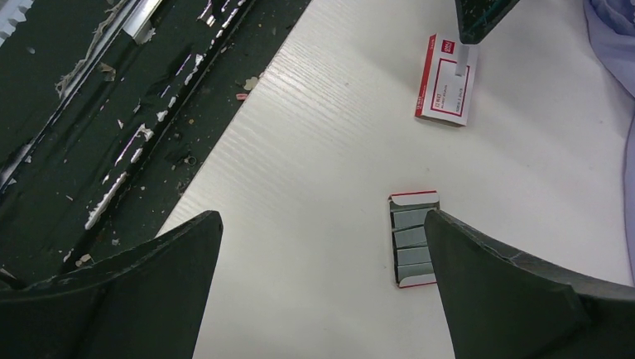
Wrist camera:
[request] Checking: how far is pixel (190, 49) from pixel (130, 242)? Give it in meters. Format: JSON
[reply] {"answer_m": 0.152}
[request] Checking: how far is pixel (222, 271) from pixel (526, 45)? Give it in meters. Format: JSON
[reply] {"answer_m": 0.313}
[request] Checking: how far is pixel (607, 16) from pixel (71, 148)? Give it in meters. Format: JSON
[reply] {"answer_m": 0.432}
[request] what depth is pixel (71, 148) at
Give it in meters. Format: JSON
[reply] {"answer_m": 0.253}
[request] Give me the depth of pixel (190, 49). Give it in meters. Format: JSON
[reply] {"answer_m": 0.265}
